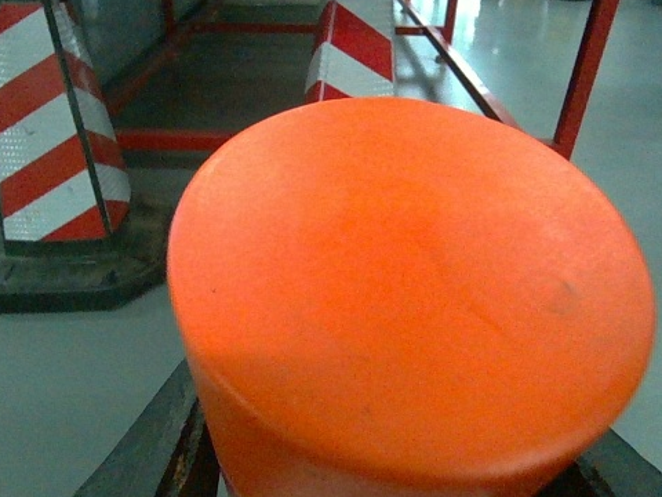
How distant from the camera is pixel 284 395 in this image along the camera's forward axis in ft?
0.233

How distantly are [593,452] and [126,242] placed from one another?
1.071m

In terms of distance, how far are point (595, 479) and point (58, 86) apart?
3.188ft

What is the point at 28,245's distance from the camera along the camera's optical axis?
0.976 meters

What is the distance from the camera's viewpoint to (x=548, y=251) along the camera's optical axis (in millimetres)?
73

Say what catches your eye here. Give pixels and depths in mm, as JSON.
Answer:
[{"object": "orange cylinder", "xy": [411, 305], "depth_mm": 73}]

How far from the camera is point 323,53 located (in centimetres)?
92.0

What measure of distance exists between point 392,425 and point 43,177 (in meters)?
1.005

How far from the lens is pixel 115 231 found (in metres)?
1.017

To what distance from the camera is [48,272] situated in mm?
973

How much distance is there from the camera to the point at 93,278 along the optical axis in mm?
972

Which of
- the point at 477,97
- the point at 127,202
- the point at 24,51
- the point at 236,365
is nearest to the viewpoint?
the point at 236,365

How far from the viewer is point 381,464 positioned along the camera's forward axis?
0.226 ft

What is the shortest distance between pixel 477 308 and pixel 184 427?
4.2 centimetres

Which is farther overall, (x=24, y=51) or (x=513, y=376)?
(x=24, y=51)

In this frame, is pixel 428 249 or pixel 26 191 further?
pixel 26 191

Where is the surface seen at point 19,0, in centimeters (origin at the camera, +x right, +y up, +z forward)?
(-47.3, 37.7, 80.9)

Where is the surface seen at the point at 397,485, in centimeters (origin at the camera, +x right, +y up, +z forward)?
(0.8, -2.9, 7.0)
